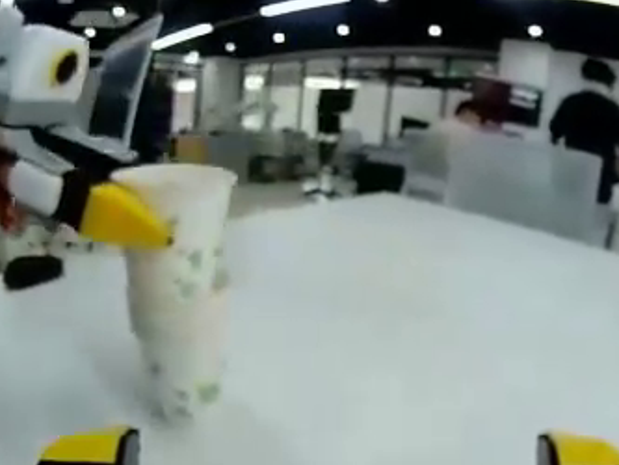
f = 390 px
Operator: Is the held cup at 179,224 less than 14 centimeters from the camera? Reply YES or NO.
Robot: NO.
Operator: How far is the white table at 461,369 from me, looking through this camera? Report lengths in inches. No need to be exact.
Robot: It's roughly 14 inches from the lens.
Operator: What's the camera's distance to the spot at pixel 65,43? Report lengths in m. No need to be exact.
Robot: That's 0.19 meters.
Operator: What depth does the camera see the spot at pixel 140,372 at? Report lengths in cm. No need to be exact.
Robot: It's about 31 centimeters away.
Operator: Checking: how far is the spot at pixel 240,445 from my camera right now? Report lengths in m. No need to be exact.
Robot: 0.24 meters or so.
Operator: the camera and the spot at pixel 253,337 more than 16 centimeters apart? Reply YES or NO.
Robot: YES.
